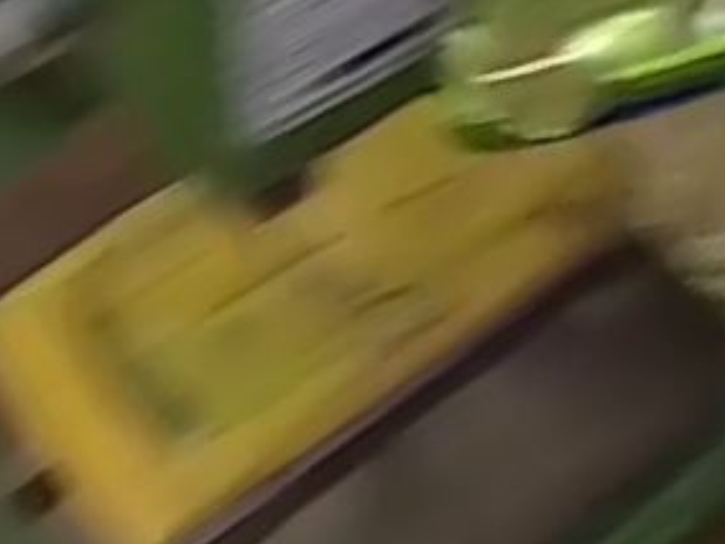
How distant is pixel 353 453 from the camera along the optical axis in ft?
1.298

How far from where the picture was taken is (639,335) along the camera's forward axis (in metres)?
0.406

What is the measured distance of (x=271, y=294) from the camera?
38.9 centimetres

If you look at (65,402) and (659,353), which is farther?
(659,353)

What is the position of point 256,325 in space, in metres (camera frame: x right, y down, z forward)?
(-0.028, 0.014, 0.384)

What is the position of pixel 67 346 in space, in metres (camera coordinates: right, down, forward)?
(-0.075, 0.019, 0.374)

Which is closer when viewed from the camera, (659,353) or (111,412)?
(111,412)

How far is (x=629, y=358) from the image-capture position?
40.4 cm

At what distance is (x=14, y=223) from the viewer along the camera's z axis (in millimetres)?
408

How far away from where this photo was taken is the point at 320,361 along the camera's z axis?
0.382 meters

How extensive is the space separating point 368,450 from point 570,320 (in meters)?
0.064

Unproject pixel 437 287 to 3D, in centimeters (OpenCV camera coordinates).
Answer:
(1.9, 0.4, 38.8)

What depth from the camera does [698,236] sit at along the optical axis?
50.3 centimetres

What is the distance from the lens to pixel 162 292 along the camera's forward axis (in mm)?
385

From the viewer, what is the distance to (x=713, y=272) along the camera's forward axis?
0.481 meters

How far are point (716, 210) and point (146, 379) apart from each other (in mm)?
221

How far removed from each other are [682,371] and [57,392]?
166 mm

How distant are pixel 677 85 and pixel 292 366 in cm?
11.9

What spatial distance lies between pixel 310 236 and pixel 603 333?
0.270 ft
